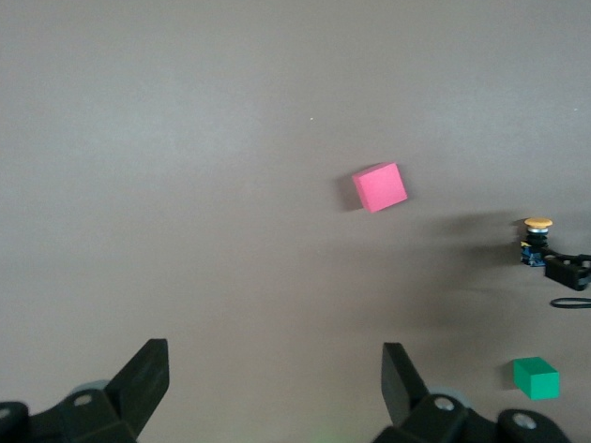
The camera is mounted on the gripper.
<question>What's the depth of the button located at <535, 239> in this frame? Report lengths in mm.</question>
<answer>roughly 599 mm</answer>
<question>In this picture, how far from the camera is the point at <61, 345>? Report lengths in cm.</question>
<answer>roughly 65.3 cm</answer>
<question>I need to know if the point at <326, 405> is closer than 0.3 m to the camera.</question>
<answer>no</answer>
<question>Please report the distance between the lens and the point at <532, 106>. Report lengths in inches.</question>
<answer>roughly 23.2 in</answer>
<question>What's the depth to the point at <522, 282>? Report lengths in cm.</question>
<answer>roughly 64.0 cm</answer>
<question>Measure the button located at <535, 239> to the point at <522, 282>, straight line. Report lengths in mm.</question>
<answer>roughly 89 mm</answer>
